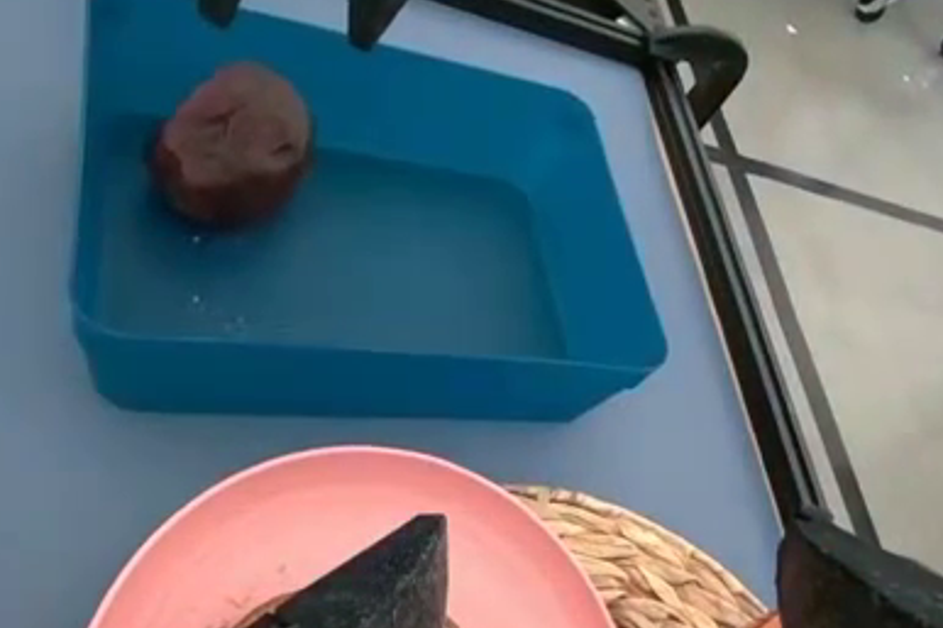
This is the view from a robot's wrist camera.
Quick one: depth of the pink plate at [274, 526]? I need it in inches. Answer in JSON.

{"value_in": 11.6}

State whether the blue bin at [433, 294] appears left or right of the gripper. Answer in JSON.

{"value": "left"}

Depth of the blue bin at [433, 294] from the viewer? I need it in inches. Answer in JSON.

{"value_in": 16.3}

